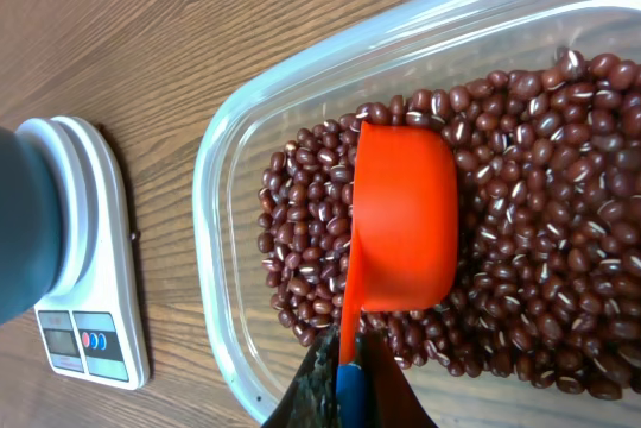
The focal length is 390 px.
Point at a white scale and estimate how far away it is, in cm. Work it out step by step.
Position in the image: (88, 315)
Endpoints: (61, 117), (98, 382)
Size in the image = √((98 − 61)² + (382 − 117)²) = 268 px
Real size ≈ 21.4 cm
Depth = focal length × real size ÷ size in the image = 390 × 21.4 ÷ 268 = 31.1 cm
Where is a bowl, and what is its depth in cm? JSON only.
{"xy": [505, 39], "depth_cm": 14.5}
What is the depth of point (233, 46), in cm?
23.2
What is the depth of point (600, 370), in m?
0.100
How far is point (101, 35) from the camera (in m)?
0.315
